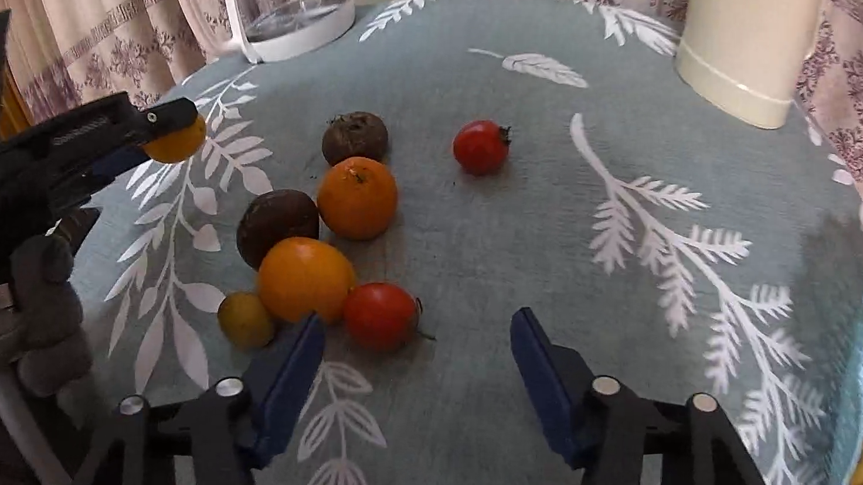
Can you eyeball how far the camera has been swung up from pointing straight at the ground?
37°
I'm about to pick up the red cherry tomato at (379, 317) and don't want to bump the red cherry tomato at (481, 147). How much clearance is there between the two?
8.2 centimetres
